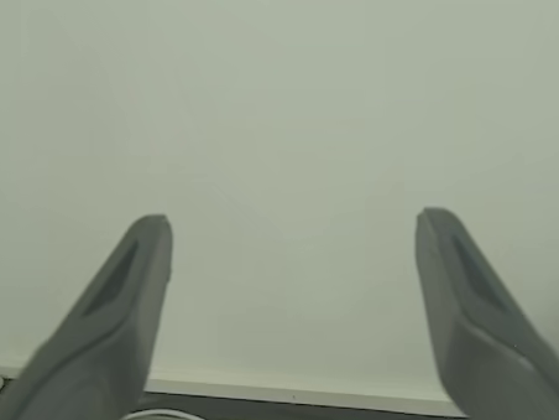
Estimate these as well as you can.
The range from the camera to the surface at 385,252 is 693 mm.
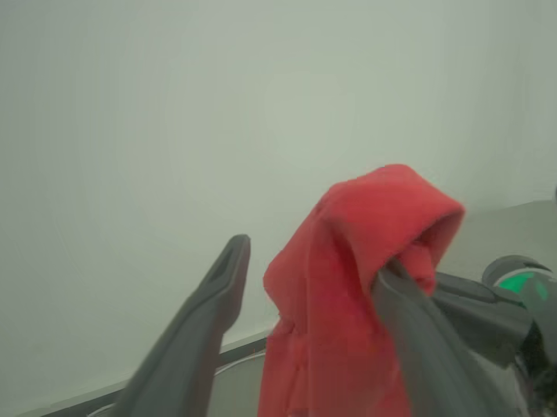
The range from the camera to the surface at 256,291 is 703 mm.
